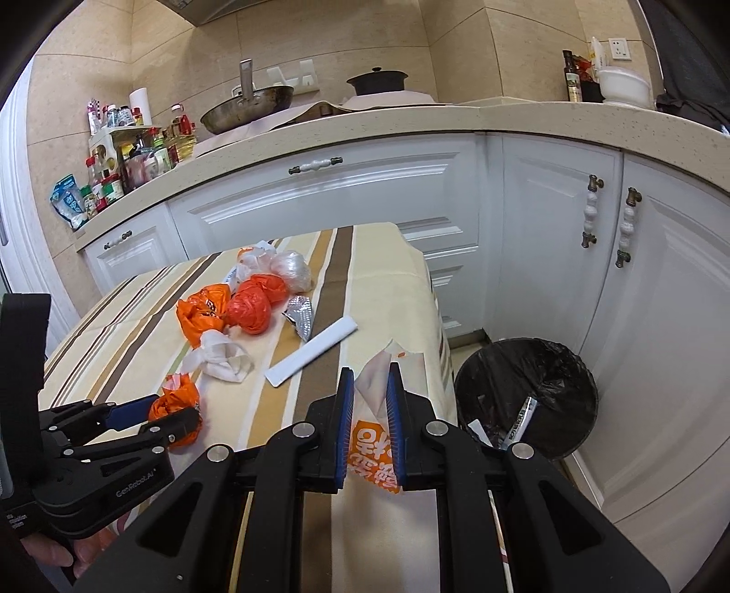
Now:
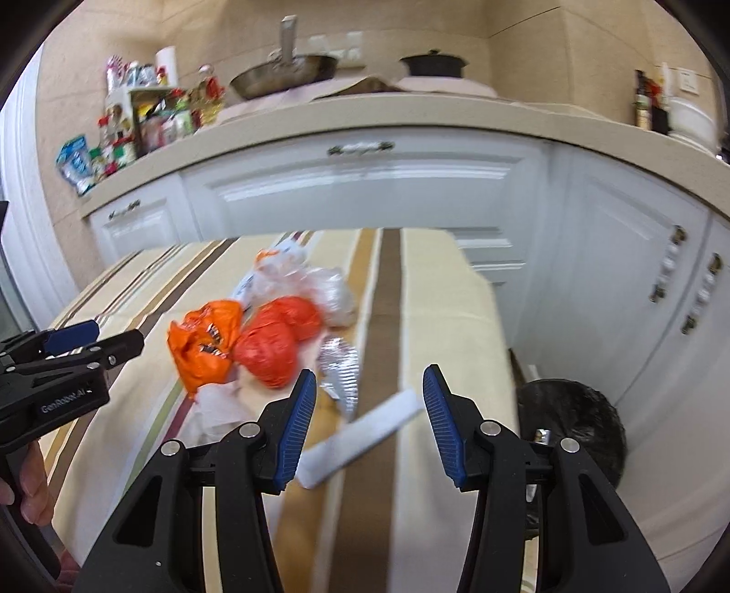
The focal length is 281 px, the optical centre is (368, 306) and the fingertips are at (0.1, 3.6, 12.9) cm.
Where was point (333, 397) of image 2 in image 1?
[295, 329]
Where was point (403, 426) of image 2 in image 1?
[344, 338]
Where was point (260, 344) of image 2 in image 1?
[243, 299]
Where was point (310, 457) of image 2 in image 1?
[278, 367]
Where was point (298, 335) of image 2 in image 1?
[270, 297]
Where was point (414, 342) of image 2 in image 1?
[355, 293]
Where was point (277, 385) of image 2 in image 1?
[256, 330]
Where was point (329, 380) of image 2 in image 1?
[291, 318]
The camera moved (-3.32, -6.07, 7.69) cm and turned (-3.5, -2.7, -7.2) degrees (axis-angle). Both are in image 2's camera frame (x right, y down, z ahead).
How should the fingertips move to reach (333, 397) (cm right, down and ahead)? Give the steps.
Same point in image 1: (295, 329)
Lens distortion: small
Without the rotation = (295, 329) rotated by (3.5, 2.7, 7.2) degrees = (308, 303)
Disparity in y = 303 − 397 = -94 px
Pixels from centre = 303 − 306 = -3 px
Depth = (focal length × move down − pixels from centre × move ahead) / disparity = (281 × (-6.07) − (-3) × 7.69) / (-94) = (-1705.67 − (-23.07)) / (-94) = -1682.6 / (-94) = 17.9 cm
Right of the camera ≈ -2.4 cm
Down from the camera ≈ 6.1 cm
Offset = (right, down, depth) − fingertips = (-2.4, 6.1, 17.9) − (0.1, 3.6, 12.9) = (-2.5, 2.5, 5.0) cm
Between the fingers? no
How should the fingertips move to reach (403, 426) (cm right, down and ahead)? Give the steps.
Same point in image 1: (344, 338)
Lens distortion: small
Without the rotation = (344, 338) rotated by (3.5, 2.7, 7.2) degrees = (355, 318)
Disparity in y = 318 − 426 = -108 px
Pixels from centre = 318 − 306 = 12 px
Depth = (focal length × move down − pixels from centre × move ahead) / disparity = (281 × (-6.07) − 12 × 7.69) / (-108) = (-1705.67 − 92.28) / (-108) = -1797.95 / (-108) = 16.6 cm
Right of the camera ≈ 2.2 cm
Down from the camera ≈ 7.7 cm
Offset = (right, down, depth) − fingertips = (2.2, 7.7, 16.6) − (0.1, 3.6, 12.9) = (2.1, 4.1, 3.7) cm
Between the fingers? no
